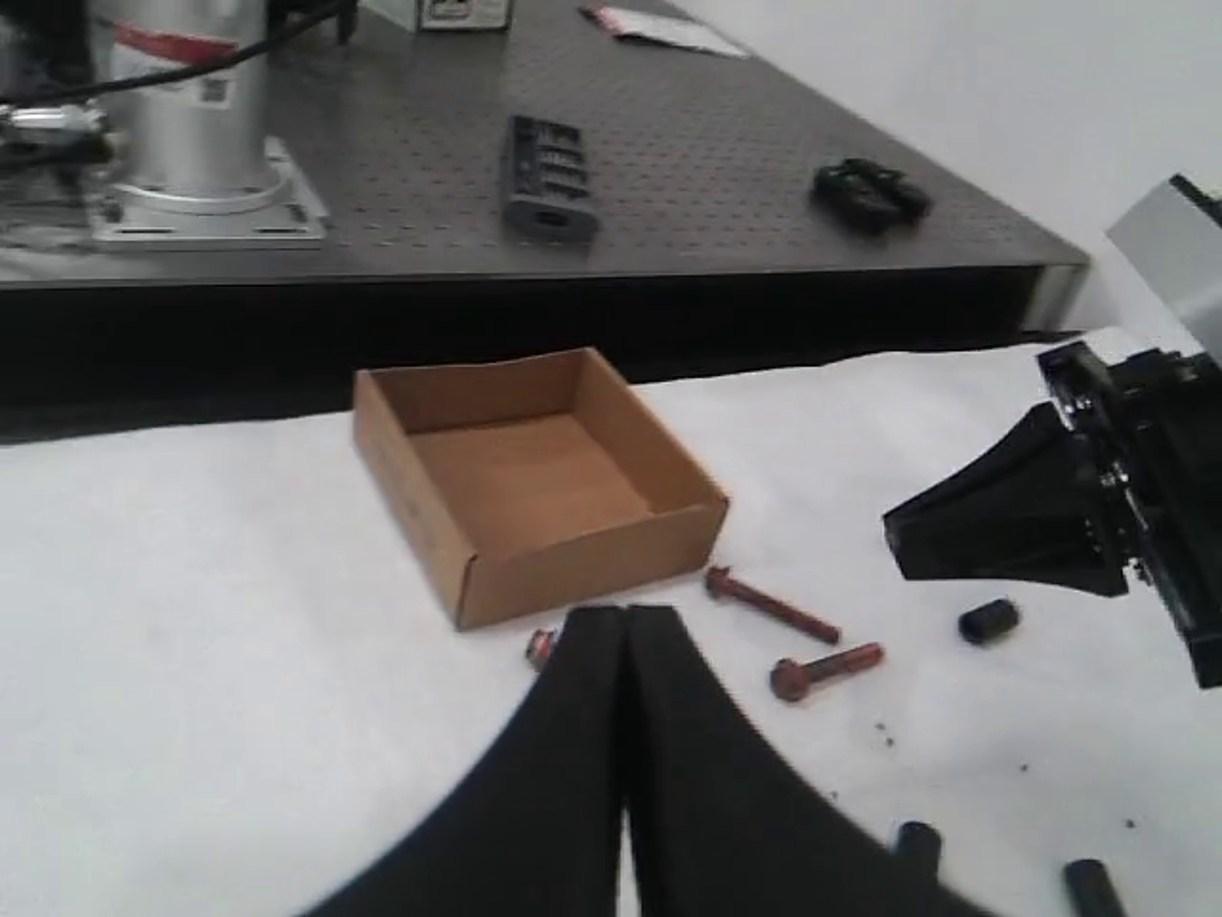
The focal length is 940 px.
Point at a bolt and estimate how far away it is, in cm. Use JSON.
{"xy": [718, 583], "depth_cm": 49.5}
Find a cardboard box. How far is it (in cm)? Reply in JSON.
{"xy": [541, 491], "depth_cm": 53.3}
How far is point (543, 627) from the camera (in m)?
0.457
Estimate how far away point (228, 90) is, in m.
0.546
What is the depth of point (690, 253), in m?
0.715
